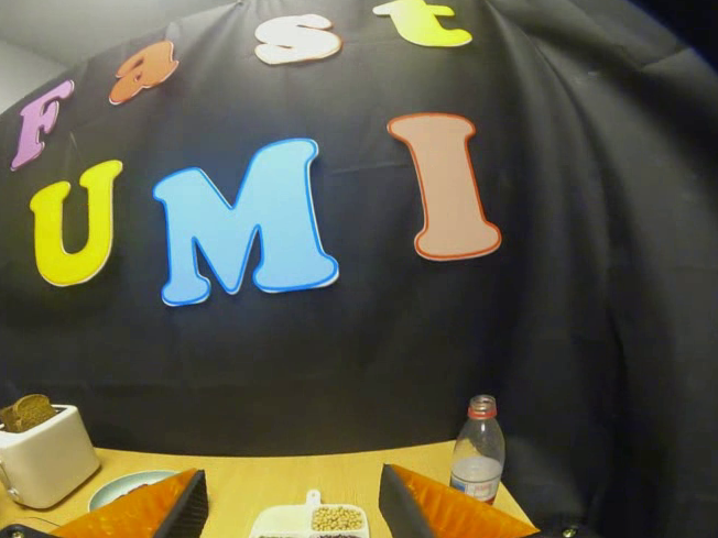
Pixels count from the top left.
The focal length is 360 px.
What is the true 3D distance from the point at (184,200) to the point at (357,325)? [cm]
41.7 cm
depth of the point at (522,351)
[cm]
58.5 cm
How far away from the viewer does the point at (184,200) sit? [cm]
60.6 cm
